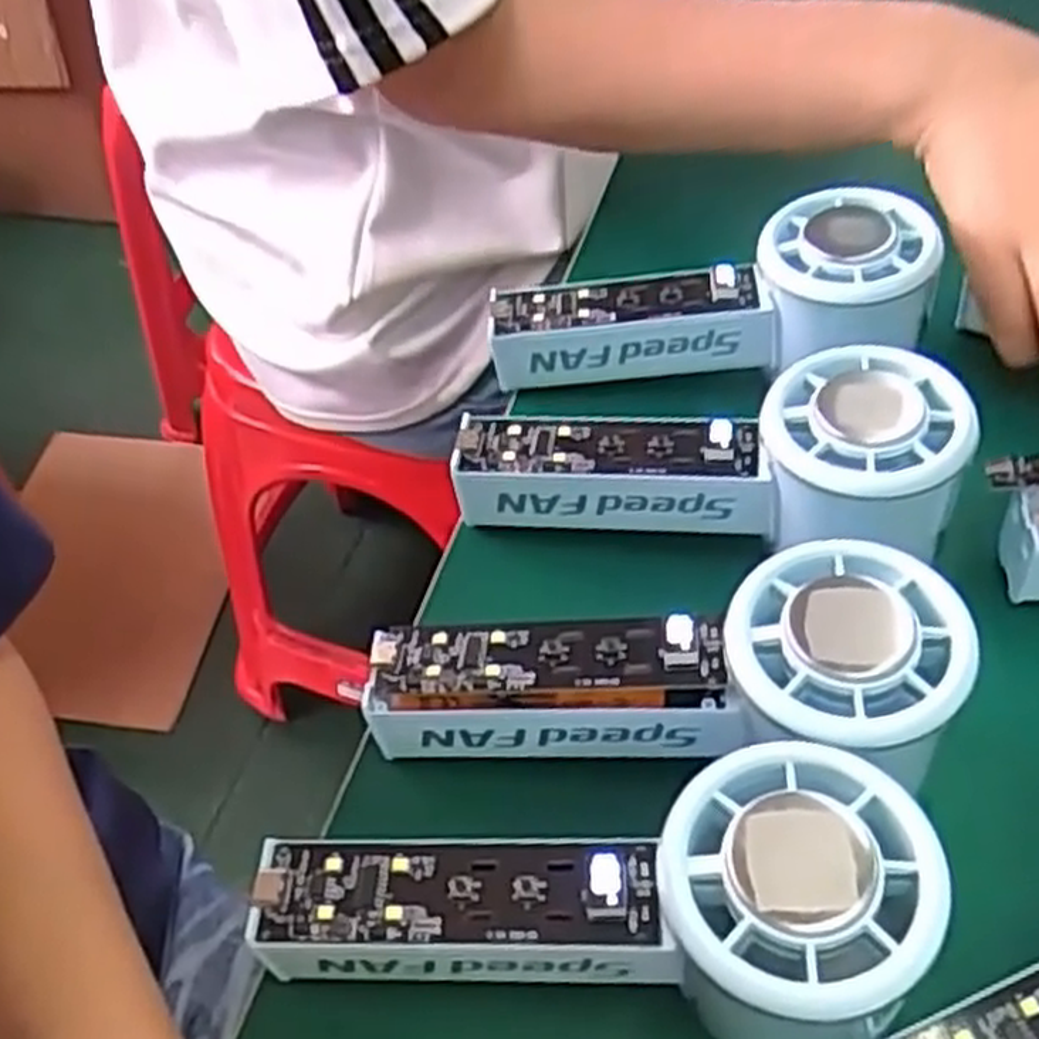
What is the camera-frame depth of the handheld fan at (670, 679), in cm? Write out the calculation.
Edge pixels: (374, 634), (979, 671)
True span across the line of sight ≈ 15.5 cm
Apparent span = √((979 - 374)² + (671 - 634)²) = 606 px
Focal length ≈ 1080 px
Distance from the camera = focal length · true span / apparent span = 1080 · 15.5 / 606 = 27.6 cm
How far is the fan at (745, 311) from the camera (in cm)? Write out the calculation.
Edge pixels: (489, 334), (945, 253)
True span across the line of sight ≈ 16.2 cm
Apparent span = √((945 - 489)² + (334 - 253)²) = 463 px
Distance from the camera = focal length · true span / apparent span = 1080 · 16.2 / 463 = 37.8 cm
